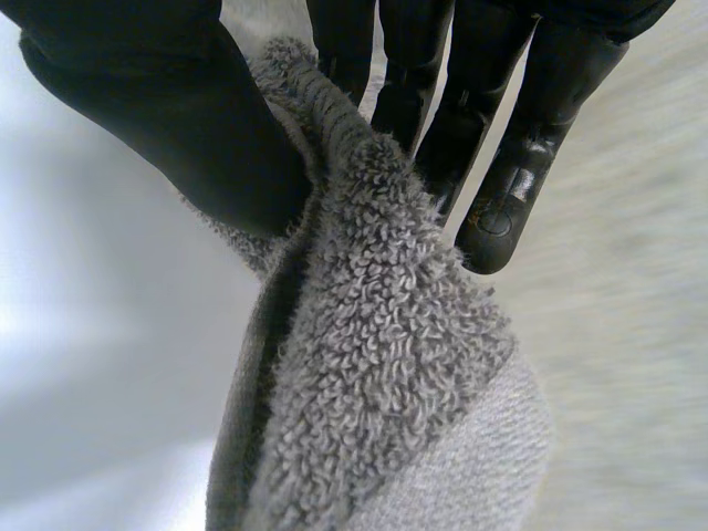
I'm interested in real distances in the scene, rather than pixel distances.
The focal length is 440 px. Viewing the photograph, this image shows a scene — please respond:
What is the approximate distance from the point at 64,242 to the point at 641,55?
65.8 cm

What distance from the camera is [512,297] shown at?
579mm

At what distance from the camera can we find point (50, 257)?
277mm

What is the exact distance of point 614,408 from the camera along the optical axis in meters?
0.519

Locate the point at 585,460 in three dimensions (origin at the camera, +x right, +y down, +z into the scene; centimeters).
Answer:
(28.8, 24.3, 52.7)

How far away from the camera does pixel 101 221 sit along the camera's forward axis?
32.4cm

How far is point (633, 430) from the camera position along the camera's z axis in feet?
1.673

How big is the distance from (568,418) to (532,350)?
9.1cm

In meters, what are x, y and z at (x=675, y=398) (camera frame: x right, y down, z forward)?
(0.374, 0.157, 0.496)

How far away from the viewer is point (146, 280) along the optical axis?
1.111 feet

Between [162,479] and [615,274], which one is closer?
[162,479]

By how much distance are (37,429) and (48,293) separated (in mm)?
81

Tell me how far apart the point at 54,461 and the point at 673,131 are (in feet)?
2.207

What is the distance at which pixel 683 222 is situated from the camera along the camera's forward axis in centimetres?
50.8

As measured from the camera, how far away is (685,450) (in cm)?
48.8

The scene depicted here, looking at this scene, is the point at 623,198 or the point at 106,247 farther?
the point at 623,198

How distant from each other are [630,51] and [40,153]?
0.652 metres

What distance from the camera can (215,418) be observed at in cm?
33.7

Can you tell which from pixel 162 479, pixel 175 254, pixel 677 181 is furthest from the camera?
pixel 677 181

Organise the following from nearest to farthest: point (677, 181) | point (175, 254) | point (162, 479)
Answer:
point (162, 479)
point (175, 254)
point (677, 181)

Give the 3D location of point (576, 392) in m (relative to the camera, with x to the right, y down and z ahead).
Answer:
(0.282, 0.162, 0.537)

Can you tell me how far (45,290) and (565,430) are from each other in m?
0.565

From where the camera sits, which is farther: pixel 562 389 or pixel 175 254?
pixel 562 389
